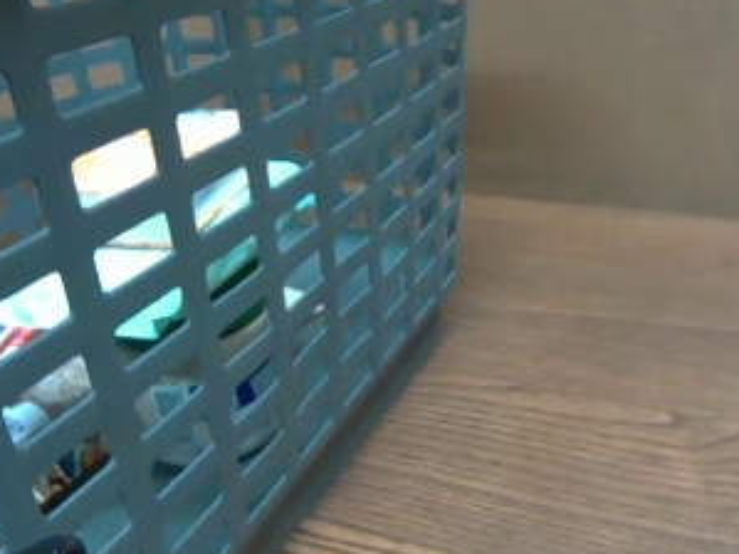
Who is nearer to the camera, point (631,48) or point (211,310)?
That would be point (211,310).
Would point (614,258) be more than 0.27 m from the camera in this shot?
Yes
Give me the direct distance from point (263,80) to point (211,310). Give it in meters.
Close to 0.071 m.
What is the distance between point (614,367) and point (302,216), measured point to point (meters)?
Around 0.202 m.
Identify the one closer to the camera: point (357,537) or point (614,367).
Point (357,537) sits closer.
